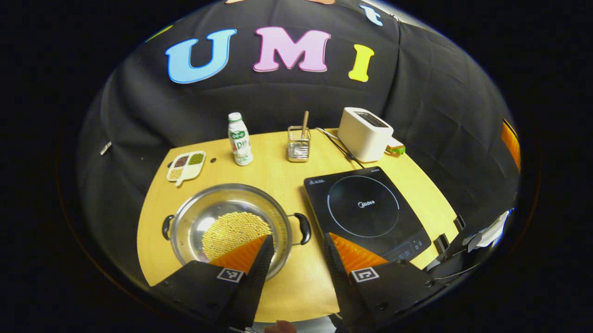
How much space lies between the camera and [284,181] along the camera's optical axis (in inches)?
17.96

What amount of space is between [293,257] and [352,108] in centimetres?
65.3

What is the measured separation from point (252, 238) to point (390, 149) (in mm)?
623

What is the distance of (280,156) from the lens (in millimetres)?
551

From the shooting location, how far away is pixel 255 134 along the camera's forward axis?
29.39 inches

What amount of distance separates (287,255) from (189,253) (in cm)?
23.2

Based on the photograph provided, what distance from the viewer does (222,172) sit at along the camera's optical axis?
478mm

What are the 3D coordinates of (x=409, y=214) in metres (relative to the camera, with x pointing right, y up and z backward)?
(0.295, -0.133, -0.287)

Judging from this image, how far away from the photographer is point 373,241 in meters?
0.250

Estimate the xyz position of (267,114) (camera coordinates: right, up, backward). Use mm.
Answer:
(-147, 310, -687)

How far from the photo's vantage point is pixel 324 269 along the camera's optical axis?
0.822 ft

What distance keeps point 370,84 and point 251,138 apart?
0.795 meters

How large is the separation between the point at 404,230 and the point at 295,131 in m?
0.505

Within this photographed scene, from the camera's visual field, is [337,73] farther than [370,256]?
Yes

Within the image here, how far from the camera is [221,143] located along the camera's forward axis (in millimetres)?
618

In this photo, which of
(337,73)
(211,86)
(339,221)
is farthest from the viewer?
(337,73)

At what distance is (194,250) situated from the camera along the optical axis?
0.783 ft

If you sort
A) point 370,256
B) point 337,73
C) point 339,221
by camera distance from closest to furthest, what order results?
point 370,256, point 339,221, point 337,73

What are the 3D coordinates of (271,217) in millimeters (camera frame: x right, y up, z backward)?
(-60, -128, -330)

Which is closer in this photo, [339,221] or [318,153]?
[339,221]

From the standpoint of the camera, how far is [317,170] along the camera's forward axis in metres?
0.496

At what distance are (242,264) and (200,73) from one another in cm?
72.3

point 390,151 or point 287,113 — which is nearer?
point 390,151
